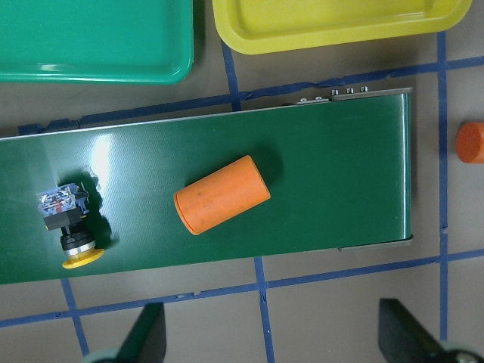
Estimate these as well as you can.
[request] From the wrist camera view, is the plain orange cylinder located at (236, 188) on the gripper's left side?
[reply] yes
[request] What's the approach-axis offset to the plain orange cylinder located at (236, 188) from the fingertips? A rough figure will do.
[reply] 17 cm
